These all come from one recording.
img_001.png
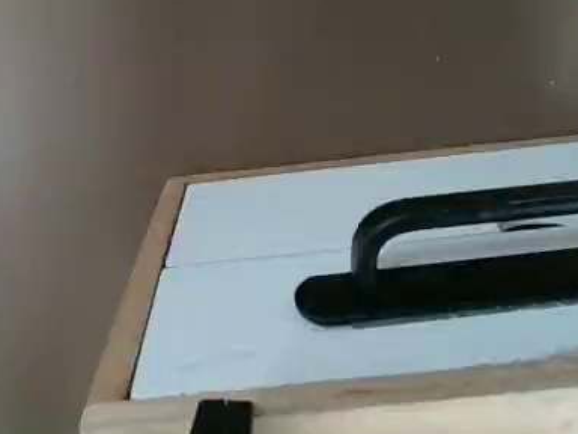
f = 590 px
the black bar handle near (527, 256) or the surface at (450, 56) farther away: the surface at (450, 56)
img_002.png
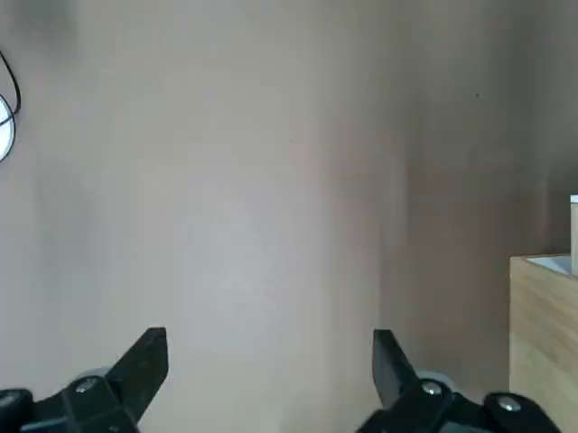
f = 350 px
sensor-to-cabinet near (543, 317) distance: 0.503 m
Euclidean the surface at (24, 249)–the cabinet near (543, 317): 0.831 m
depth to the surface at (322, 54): 0.538 m
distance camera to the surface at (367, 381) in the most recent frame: 0.607 m
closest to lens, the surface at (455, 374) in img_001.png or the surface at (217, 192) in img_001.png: the surface at (455, 374) in img_001.png
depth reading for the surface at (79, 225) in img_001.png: 0.352 m
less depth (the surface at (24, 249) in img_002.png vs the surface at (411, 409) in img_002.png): the surface at (411, 409) in img_002.png
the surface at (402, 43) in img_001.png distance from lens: 0.321 m
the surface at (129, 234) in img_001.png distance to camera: 0.356 m
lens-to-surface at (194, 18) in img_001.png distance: 0.310 m
